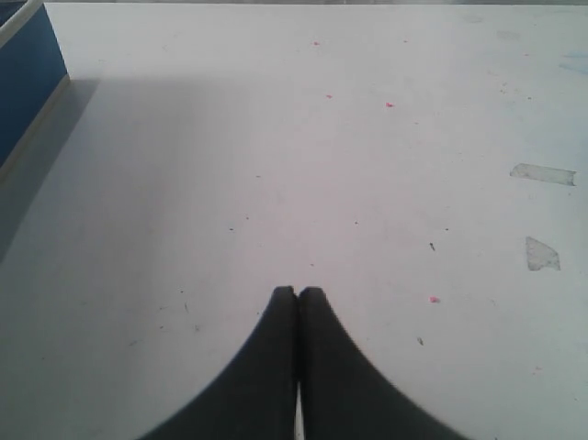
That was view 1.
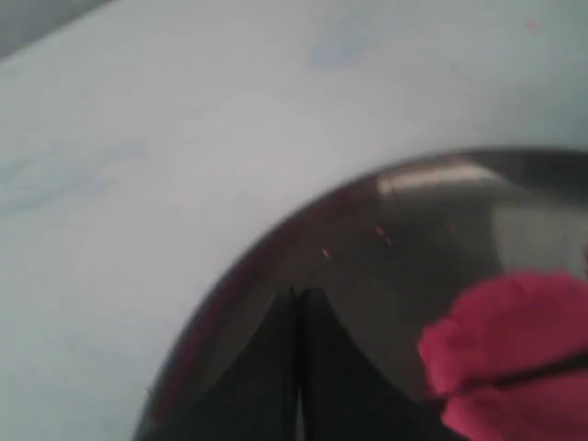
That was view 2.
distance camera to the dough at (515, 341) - 166 millimetres
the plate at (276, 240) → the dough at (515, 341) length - 109 millimetres
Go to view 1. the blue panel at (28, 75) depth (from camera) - 381 millimetres
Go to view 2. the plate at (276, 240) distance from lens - 221 millimetres
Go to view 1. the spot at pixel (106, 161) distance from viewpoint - 369 millimetres
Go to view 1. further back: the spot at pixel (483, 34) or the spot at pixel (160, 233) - the spot at pixel (483, 34)
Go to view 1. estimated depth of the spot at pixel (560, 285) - 285 millimetres
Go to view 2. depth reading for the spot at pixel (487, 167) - 234 millimetres
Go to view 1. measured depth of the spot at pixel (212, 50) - 517 millimetres
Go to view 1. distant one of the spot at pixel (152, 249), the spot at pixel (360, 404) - the spot at pixel (152, 249)
